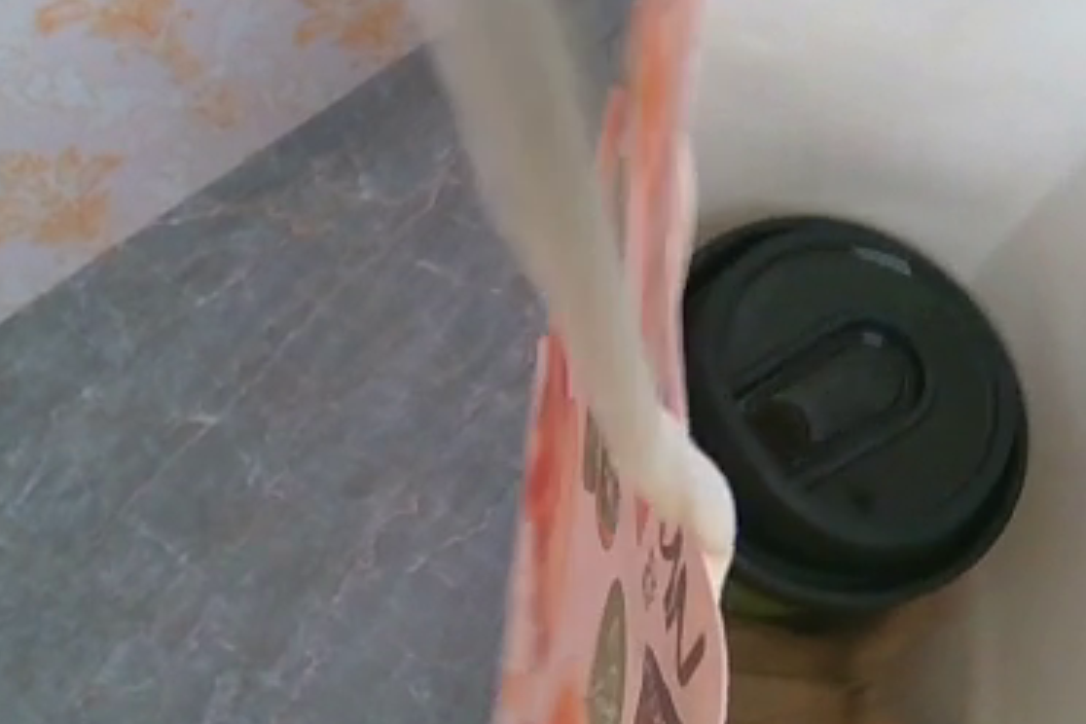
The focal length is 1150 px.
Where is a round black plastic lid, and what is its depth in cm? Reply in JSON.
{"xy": [853, 389], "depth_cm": 24.3}
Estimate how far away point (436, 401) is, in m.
0.415
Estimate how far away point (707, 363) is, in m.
0.234
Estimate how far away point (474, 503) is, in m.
0.394
